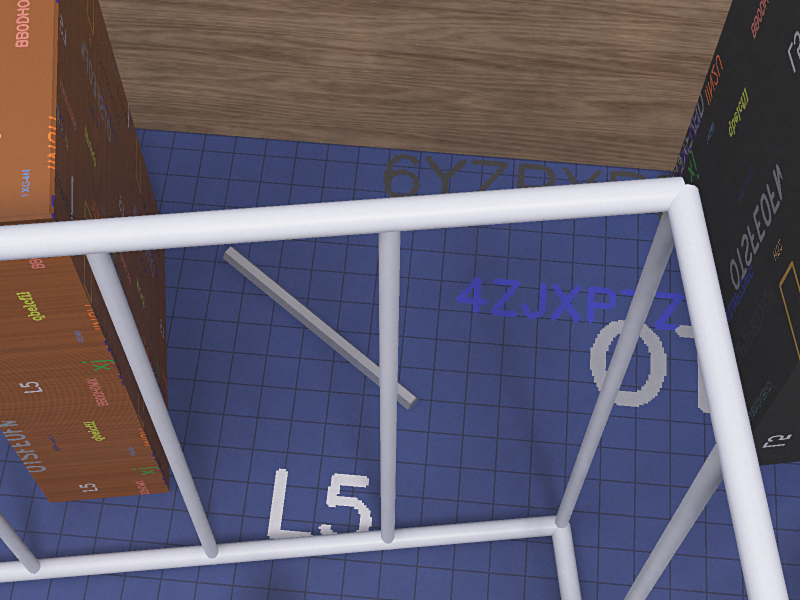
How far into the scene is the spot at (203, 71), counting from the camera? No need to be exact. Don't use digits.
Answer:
one hundred twenty-six centimetres
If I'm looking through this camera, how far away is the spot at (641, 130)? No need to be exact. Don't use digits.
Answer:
one hundred twenty-four centimetres
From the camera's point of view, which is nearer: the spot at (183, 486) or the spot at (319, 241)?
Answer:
the spot at (183, 486)
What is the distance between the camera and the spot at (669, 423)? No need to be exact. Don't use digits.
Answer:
forty-four centimetres
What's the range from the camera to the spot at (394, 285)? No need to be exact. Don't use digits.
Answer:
twenty-seven centimetres
